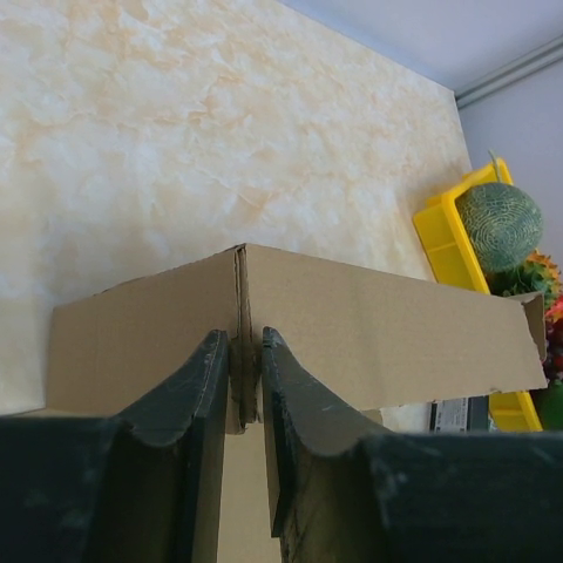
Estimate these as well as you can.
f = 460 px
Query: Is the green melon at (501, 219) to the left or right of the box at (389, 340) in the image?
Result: Right.
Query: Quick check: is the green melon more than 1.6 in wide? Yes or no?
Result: Yes.
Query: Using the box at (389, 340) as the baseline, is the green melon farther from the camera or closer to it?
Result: Farther.
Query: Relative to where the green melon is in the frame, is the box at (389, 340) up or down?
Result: Down.
